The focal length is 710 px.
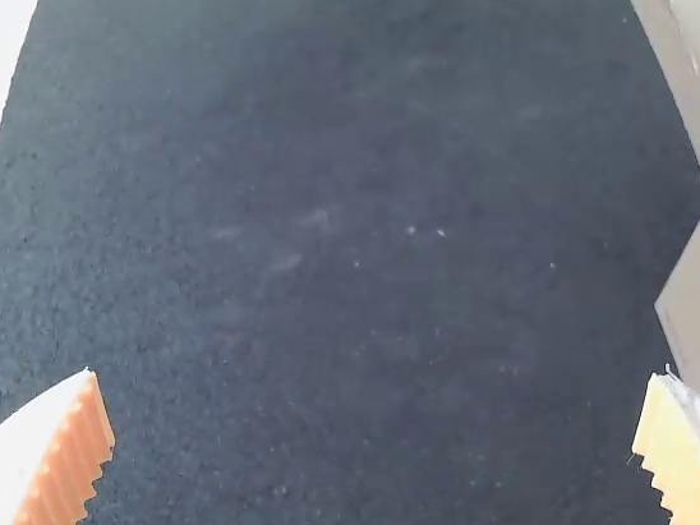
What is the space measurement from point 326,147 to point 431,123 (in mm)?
67

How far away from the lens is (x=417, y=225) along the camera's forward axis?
15.36 inches

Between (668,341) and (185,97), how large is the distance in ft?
1.129

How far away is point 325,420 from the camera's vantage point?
0.335 metres

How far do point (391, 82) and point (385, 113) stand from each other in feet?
0.093

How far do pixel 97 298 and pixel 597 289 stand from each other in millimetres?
279

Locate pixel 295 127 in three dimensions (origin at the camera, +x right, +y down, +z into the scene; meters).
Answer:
(-0.034, -0.085, 0.437)

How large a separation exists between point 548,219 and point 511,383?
10.2 centimetres

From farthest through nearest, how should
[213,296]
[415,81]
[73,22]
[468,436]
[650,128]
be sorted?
[73,22] → [415,81] → [650,128] → [213,296] → [468,436]

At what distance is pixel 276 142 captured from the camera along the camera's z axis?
0.432m

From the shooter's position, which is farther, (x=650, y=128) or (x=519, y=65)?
(x=519, y=65)

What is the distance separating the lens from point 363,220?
0.395 metres

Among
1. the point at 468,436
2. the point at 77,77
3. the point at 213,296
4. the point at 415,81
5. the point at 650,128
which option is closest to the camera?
the point at 468,436

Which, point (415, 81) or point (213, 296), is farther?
point (415, 81)

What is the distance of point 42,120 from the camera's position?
471 millimetres

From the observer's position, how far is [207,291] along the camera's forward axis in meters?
0.379

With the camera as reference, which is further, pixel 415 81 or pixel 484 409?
pixel 415 81

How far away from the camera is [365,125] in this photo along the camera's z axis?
0.432 m

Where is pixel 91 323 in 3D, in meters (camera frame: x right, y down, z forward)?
(-0.148, 0.034, 0.376)

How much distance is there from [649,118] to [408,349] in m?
0.228

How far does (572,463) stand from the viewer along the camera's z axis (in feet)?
1.022

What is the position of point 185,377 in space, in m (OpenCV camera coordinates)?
(-0.085, 0.059, 0.354)

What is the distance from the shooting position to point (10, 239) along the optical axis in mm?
415
